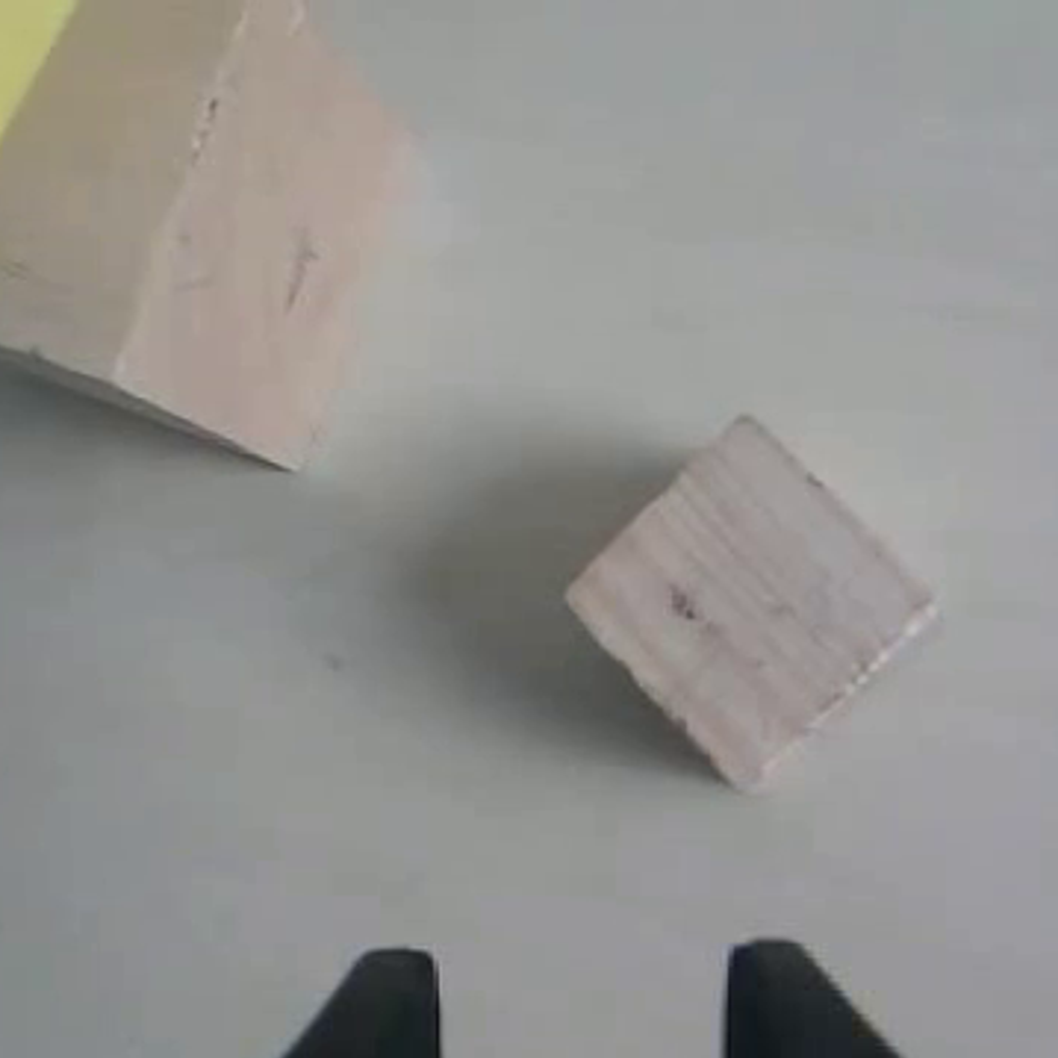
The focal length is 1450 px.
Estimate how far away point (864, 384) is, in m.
0.31
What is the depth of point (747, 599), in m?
0.26
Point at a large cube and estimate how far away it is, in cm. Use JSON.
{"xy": [113, 225], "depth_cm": 26.2}
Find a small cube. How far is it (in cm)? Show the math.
Pixel: (755, 602)
Opposite edges: (646, 505), (844, 703)
Size in pixels = sqrt((844 - 646)^2 + (703 - 505)^2) = 280 px
Real size: about 5.1 cm
Distance = focal length * real size / size in pixels = 1450 * 5.1 / 280 = 26.4 cm
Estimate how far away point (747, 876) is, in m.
0.31
